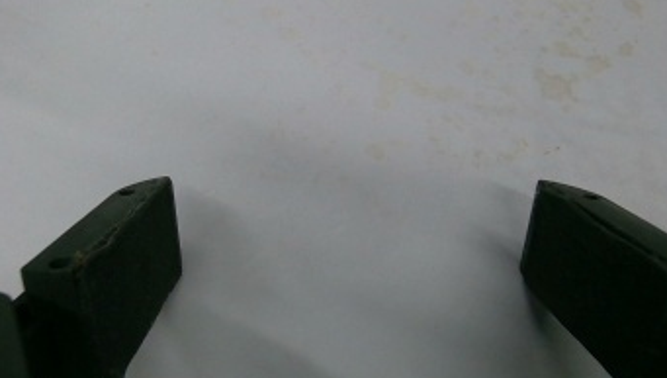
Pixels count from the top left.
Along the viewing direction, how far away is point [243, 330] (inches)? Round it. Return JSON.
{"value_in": 4}
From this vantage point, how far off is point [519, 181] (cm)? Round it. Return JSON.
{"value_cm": 11}
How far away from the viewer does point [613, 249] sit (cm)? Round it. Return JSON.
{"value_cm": 7}
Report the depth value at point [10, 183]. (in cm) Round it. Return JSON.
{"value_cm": 11}
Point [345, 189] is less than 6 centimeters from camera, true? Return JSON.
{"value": false}
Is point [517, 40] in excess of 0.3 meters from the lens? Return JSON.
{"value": false}
